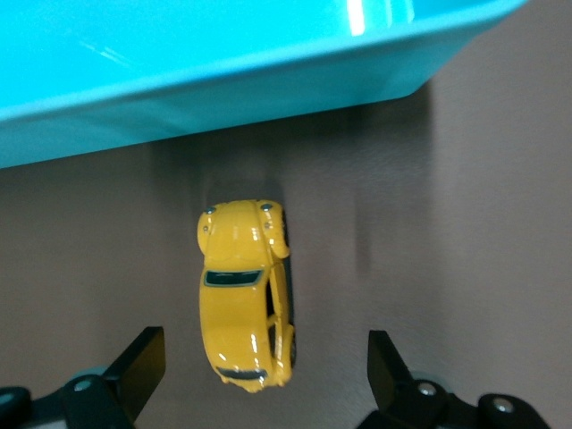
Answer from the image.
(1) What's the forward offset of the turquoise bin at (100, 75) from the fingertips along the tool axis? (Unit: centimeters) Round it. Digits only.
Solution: 6
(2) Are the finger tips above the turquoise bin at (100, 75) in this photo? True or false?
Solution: False.
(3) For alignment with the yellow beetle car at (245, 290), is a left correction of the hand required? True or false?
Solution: True.
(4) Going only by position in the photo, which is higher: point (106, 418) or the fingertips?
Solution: The fingertips.
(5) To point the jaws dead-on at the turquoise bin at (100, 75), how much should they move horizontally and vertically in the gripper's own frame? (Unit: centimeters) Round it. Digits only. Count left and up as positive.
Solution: 10, 14
